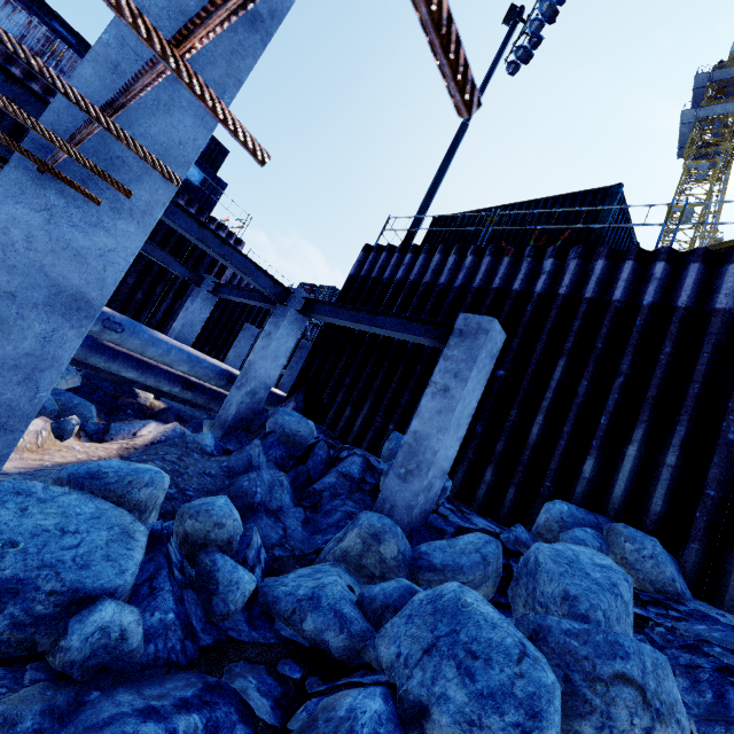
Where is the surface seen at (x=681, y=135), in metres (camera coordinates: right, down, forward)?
(31.87, -23.40, 37.16)

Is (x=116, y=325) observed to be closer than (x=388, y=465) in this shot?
No

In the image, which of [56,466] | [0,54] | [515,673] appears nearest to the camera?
[515,673]

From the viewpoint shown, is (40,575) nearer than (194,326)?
Yes

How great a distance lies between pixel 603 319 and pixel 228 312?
19.9 metres

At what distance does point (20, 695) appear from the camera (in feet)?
5.75

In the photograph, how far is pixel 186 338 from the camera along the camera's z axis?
12.1m

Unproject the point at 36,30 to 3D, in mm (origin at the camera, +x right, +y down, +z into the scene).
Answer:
(-11671, -11873, 12945)

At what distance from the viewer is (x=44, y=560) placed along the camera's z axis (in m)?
2.22

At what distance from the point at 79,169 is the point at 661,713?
14.9 feet

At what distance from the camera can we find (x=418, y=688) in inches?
84.7

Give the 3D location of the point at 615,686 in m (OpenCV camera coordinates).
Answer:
(1.54, 1.98, 2.28)

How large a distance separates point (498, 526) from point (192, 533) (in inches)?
190

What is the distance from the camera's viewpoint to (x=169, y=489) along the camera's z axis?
15.6 feet

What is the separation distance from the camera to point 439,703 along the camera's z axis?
2010 mm

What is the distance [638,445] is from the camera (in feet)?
19.8

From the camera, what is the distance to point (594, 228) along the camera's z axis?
359 inches

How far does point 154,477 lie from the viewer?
343 cm

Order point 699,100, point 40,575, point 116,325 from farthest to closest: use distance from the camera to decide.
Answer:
point 699,100
point 116,325
point 40,575

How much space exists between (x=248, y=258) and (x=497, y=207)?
26.8 feet

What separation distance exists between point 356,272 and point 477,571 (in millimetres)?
9827

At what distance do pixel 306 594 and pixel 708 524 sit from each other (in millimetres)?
5791

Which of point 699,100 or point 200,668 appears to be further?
point 699,100
